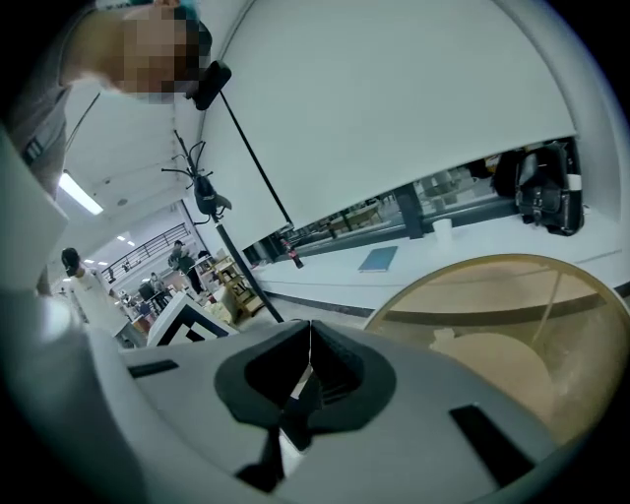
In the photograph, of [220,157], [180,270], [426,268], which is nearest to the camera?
[426,268]

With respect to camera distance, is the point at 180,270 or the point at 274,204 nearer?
the point at 274,204

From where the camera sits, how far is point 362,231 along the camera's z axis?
114.1 cm

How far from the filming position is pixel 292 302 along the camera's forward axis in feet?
5.14

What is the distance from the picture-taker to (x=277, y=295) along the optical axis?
5.942ft

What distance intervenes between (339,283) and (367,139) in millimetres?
784

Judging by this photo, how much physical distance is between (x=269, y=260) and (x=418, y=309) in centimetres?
193.0

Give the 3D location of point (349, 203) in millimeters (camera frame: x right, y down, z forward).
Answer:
(205, -269, 786)

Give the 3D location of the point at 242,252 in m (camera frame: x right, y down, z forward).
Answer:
(-1.322, 0.012, 2.654)

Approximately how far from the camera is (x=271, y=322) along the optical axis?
4.686 ft

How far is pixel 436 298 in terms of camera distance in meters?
0.34

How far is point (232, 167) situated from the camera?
136.0 centimetres

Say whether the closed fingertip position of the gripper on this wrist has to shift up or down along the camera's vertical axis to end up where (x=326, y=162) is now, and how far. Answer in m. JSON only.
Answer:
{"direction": "up", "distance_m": 0.543}

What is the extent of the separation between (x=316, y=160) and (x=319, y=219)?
0.37 meters

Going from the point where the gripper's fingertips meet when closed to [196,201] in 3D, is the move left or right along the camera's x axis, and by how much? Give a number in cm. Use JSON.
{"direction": "left", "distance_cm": 73.7}

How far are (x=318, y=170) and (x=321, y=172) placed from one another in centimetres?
2.3

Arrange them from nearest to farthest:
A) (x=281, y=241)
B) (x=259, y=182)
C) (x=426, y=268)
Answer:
(x=426, y=268), (x=259, y=182), (x=281, y=241)

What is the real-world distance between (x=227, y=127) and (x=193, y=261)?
3.41 m

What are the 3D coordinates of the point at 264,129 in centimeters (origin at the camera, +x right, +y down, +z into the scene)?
(-34.7, -87.9, 86.2)

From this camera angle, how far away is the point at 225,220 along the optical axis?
2.26 metres

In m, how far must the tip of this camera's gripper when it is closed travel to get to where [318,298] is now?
1.10

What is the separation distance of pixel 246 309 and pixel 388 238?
1.86m

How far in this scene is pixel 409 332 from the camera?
0.32 metres

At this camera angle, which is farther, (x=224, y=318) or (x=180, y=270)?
(x=180, y=270)

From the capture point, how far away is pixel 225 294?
1766 millimetres

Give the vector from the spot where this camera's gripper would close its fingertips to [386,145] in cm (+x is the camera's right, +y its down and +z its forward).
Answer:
(32.4, -51.3, 41.5)

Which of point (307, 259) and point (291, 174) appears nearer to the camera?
point (291, 174)
